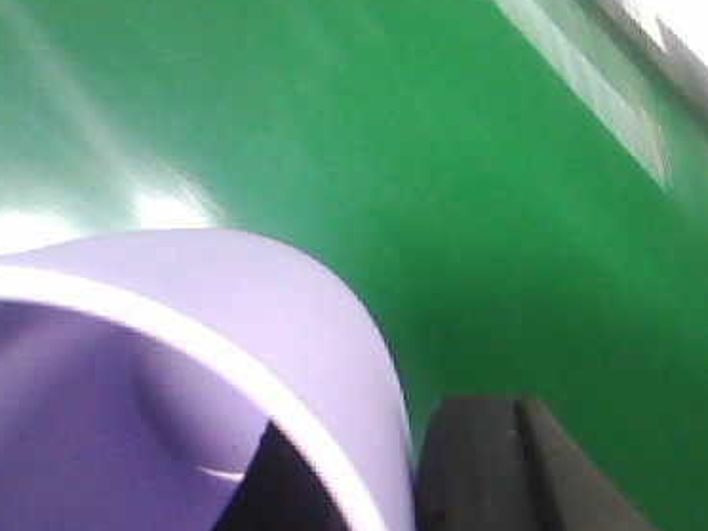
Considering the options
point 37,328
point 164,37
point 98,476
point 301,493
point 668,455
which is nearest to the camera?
point 301,493

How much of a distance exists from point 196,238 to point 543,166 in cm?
17.0

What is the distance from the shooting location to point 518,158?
0.28 m

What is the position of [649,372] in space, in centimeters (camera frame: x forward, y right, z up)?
(26.5, 8.3, -3.0)

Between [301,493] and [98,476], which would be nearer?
[301,493]

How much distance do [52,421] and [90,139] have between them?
15.4cm

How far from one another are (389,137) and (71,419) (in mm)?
148

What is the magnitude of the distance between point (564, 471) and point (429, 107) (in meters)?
0.19

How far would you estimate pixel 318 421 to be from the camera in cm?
7.8

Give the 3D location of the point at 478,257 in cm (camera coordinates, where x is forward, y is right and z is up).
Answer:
(27.3, 3.6, 0.2)

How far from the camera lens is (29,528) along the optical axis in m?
0.14

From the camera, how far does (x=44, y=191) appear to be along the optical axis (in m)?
0.29

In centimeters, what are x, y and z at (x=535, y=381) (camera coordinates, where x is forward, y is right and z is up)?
(26.8, 5.2, -3.3)

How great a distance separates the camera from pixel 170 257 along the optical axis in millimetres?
105

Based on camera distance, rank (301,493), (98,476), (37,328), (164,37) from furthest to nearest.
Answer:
(164,37), (98,476), (37,328), (301,493)

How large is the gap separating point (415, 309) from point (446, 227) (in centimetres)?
2.6

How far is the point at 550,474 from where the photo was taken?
97 mm

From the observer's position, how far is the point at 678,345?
0.870 ft

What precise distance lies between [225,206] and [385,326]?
60 millimetres

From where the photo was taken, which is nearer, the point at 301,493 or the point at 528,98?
the point at 301,493

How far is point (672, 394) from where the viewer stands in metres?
0.26

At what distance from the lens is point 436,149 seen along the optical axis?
278 millimetres

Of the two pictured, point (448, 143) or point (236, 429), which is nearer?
point (236, 429)
